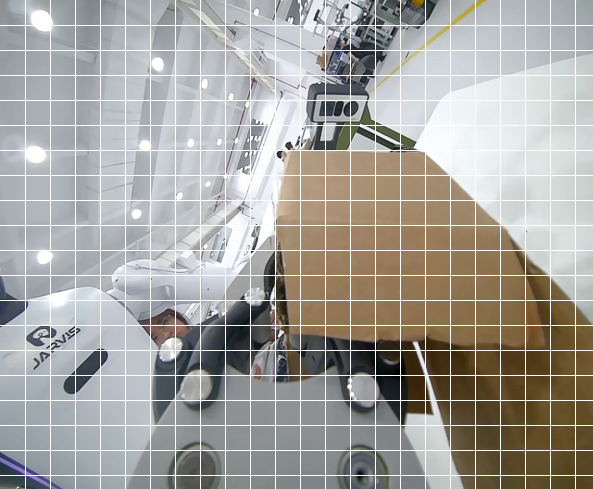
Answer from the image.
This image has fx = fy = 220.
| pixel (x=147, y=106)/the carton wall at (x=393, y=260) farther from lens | pixel (x=147, y=106) |
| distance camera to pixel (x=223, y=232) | 6.325 meters |
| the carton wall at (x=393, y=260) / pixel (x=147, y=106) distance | 5.396 meters |
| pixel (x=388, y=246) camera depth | 0.065 meters |
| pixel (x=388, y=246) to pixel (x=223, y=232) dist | 6.544 meters |
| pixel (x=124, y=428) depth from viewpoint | 0.282 meters |
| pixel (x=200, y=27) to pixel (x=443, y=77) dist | 4.582 meters |
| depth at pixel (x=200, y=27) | 3.957 meters |
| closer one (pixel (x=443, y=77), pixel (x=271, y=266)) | pixel (x=271, y=266) |
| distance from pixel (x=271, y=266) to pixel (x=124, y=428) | 0.389 meters |
